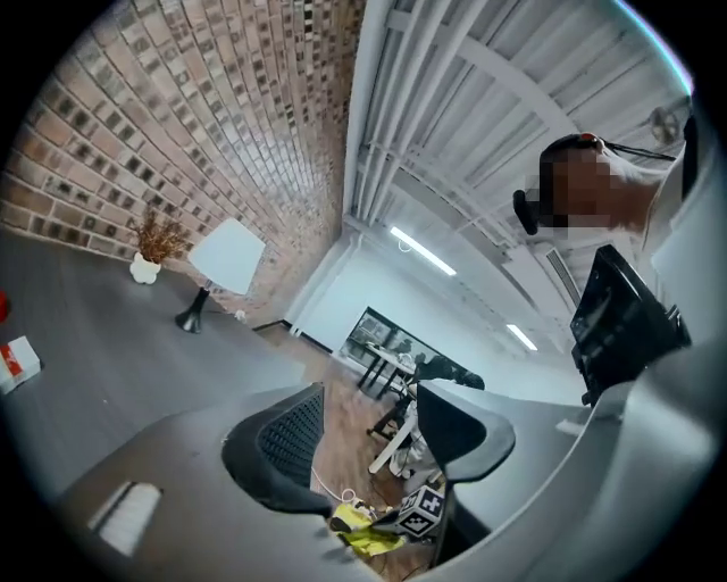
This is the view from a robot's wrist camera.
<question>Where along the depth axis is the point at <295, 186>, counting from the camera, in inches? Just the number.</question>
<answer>48.0</answer>
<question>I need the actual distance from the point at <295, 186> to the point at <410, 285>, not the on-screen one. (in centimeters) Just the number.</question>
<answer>299.3</answer>
